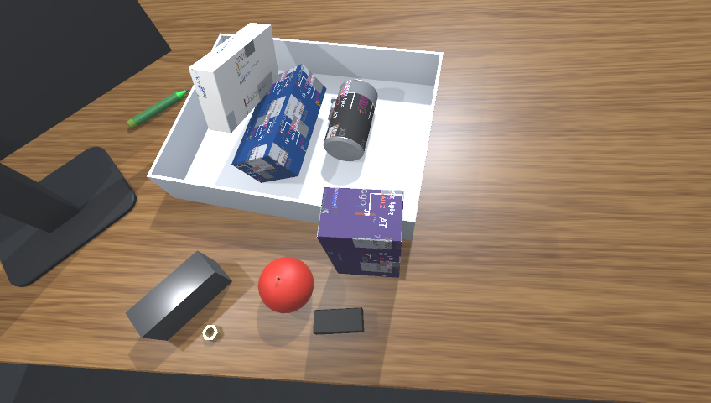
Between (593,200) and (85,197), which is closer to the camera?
(593,200)

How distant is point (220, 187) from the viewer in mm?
511

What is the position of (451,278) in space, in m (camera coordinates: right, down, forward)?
(0.135, 0.108, 0.501)

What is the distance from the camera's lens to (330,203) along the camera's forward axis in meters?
0.386

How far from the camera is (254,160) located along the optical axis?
520mm

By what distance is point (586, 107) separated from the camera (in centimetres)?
59.6

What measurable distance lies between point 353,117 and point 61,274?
1.703ft

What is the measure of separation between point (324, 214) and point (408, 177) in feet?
0.750

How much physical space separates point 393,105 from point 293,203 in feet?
0.883

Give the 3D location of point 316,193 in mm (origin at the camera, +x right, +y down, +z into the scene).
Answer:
(-63, -13, 574)

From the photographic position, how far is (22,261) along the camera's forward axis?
56.5 centimetres

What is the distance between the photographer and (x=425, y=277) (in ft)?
1.656

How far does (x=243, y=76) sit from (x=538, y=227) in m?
0.477

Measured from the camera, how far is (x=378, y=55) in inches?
23.93

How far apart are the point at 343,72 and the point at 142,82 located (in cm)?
41.3

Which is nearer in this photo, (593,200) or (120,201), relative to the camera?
(593,200)

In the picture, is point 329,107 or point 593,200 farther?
point 329,107

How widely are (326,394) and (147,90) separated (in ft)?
3.013

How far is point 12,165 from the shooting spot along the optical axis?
66.1 centimetres

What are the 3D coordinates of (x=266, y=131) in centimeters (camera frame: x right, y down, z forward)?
(-13.3, -10.4, 53.1)

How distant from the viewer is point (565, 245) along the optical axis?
0.505 meters
